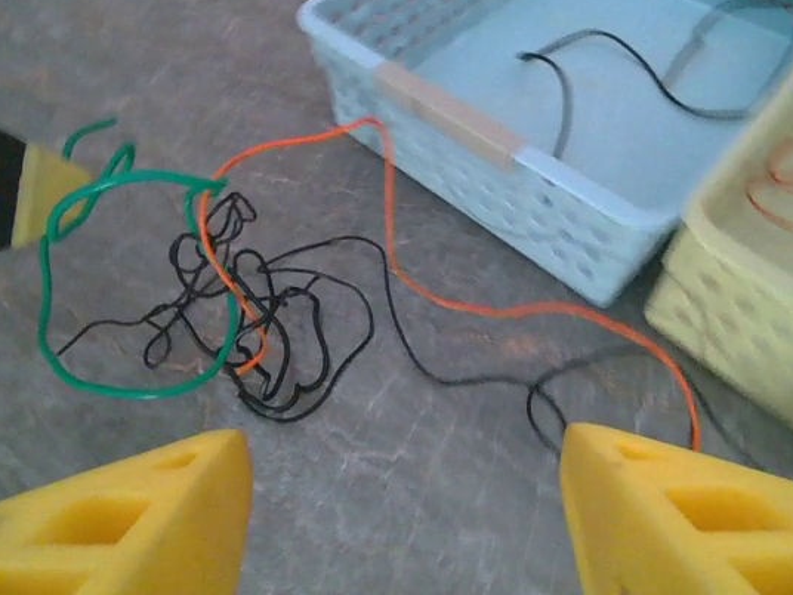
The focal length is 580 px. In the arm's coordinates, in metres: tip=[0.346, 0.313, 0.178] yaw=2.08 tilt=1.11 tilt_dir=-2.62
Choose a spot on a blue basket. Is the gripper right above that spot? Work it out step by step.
Blue basket: pixel (417, 39)
Spot straight below the gripper: (415, 580)
Gap right in the picture ≈ 0.005 m
Gap up in the picture ≈ 0.296 m
Picture right, in the arm's axes = (cos(yaw), sin(yaw)) = (cos(2.08), sin(2.08)) = (-0.487, 0.873)
Picture up, in the arm's axes = (-sin(yaw), cos(yaw)) = (-0.873, -0.487)
Move = gap right × picture right + gap up × picture up = 0.005 × (-0.487, 0.873) + 0.296 × (-0.873, -0.487) = (-0.261, -0.140) m
New position = tip + move = (0.346, 0.313) + (-0.261, -0.140) = (0.085, 0.173) m
Length of the move = √((-0.261)² + (-0.140)²) = 0.296 m
Lined up (within 0.02 m)? 0.296 ≥ 0.02, so no
